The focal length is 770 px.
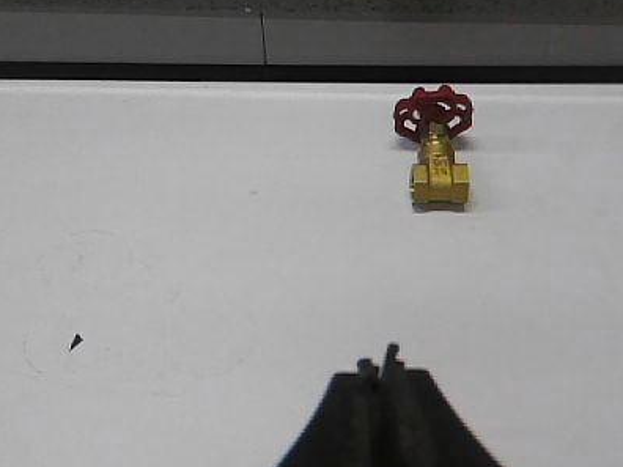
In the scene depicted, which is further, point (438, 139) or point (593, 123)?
point (593, 123)

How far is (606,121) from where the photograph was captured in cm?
52.2

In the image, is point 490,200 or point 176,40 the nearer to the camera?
point 490,200

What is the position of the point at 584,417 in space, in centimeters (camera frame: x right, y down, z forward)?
(13.2, 8.9, 36.5)

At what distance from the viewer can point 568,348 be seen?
1.292 ft

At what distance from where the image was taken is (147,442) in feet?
1.204

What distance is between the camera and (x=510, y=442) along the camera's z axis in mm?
358

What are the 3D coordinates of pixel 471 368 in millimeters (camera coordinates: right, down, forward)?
(81, 69, 388)

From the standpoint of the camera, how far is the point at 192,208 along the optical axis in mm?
477

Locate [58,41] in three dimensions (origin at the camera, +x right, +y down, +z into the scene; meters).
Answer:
(-0.174, -0.133, 0.557)

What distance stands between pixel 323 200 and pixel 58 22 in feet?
0.738

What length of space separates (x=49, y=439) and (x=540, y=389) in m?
0.236

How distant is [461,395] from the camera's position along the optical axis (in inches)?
14.86

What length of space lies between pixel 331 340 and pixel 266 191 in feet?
0.402

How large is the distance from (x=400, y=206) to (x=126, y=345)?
0.179 meters

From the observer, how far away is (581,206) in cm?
46.6

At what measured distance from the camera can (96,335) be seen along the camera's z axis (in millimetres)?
412

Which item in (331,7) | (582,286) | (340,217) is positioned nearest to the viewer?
(582,286)

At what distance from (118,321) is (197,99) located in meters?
0.197

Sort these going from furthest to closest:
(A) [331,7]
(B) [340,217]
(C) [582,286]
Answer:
(A) [331,7] > (B) [340,217] > (C) [582,286]

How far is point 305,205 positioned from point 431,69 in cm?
15.9

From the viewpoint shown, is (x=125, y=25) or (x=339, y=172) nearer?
(x=339, y=172)

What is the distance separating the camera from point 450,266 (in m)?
0.436
